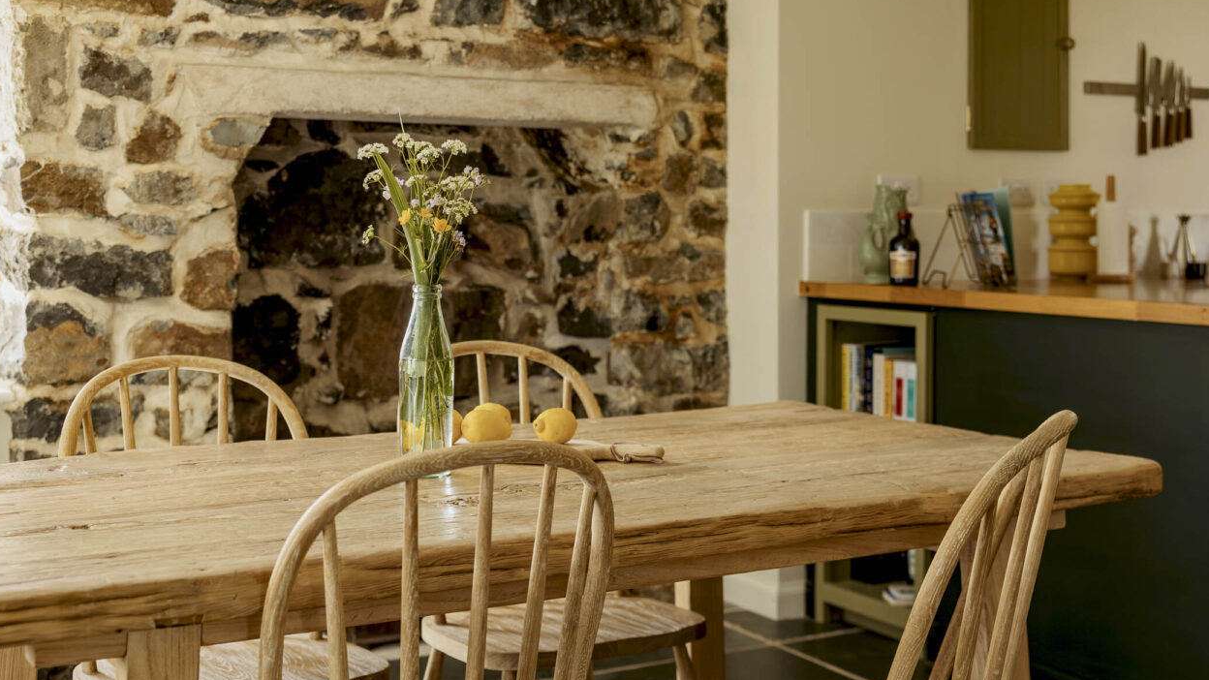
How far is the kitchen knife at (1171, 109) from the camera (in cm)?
461.7
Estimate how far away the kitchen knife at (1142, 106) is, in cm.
462.1
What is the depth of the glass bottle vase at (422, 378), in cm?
211.3
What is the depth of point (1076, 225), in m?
4.20
